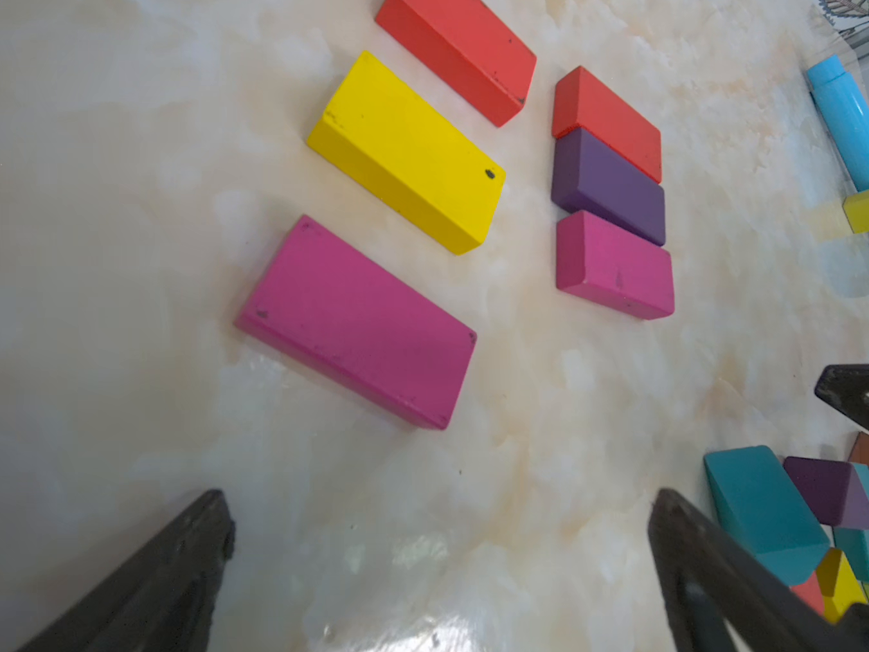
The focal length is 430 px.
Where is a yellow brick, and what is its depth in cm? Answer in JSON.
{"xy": [385, 138], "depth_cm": 12.7}
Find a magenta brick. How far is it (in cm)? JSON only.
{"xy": [330, 309], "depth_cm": 10.6}
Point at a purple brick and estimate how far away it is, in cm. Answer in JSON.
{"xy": [600, 183], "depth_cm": 17.9}
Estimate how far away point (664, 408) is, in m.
0.196
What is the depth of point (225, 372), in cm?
10.4
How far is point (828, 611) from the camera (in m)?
0.212
